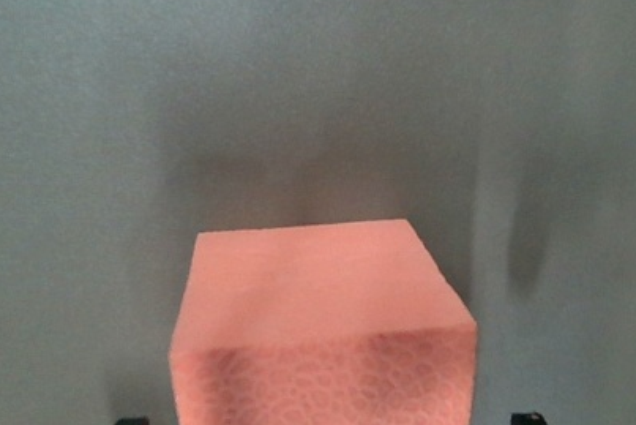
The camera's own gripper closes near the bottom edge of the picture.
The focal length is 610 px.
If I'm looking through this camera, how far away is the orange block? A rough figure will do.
The camera is 116 millimetres from the orange block.
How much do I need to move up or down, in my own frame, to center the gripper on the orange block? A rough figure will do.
Around 36 millimetres up, I think.
